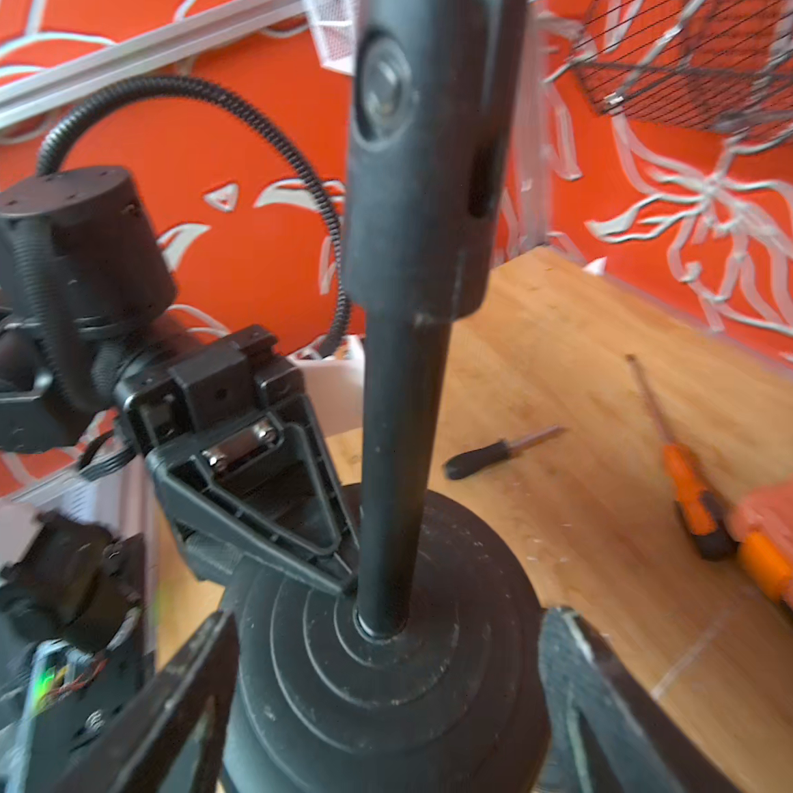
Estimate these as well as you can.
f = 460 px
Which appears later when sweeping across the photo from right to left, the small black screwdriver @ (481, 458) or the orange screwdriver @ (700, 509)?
the small black screwdriver
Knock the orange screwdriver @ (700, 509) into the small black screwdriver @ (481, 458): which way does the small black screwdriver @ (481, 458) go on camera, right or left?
left
